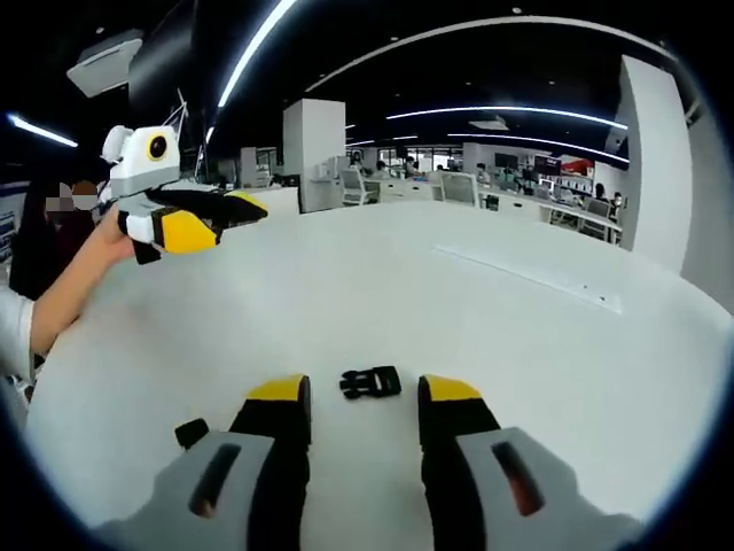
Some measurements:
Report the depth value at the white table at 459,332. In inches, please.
6.8 in
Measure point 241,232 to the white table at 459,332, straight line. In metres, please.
0.499 m
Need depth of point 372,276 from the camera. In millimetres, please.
270 mm
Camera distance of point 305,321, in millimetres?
189 mm
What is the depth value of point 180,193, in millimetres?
177 mm
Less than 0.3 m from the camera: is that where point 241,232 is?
no
